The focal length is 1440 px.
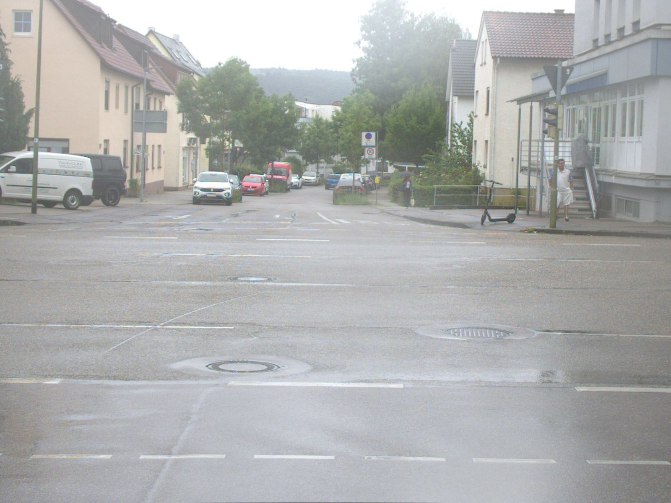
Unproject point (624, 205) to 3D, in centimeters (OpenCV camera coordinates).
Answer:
(871, -137, 4346)

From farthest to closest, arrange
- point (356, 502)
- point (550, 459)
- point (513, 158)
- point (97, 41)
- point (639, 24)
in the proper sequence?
point (513, 158)
point (97, 41)
point (639, 24)
point (550, 459)
point (356, 502)

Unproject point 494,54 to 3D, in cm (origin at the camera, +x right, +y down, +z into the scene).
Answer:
(876, -1081, 7955)

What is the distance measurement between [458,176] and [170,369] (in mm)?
65511

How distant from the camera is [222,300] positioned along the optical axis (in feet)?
60.6

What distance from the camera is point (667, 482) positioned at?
338 inches

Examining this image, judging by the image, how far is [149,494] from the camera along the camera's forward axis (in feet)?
26.8

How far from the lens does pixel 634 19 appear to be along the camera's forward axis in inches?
1672

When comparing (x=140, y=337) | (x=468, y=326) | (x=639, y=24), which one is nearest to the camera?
(x=140, y=337)

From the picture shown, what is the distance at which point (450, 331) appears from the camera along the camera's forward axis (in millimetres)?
15936

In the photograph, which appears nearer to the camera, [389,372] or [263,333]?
[389,372]

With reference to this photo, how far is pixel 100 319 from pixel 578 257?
1131 cm

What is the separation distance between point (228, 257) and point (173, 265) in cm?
163

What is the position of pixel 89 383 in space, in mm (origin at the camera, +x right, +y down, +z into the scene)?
(-2138, 1142, 12474)

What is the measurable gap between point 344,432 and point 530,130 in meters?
65.2

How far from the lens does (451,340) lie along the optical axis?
15180mm

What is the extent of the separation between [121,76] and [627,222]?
120ft

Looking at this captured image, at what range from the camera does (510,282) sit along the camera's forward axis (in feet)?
69.5

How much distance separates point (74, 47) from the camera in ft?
215

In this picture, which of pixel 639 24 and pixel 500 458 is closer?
pixel 500 458

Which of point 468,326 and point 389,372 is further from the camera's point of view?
point 468,326

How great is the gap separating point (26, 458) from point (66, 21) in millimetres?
58321

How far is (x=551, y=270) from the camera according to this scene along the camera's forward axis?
23.1 m
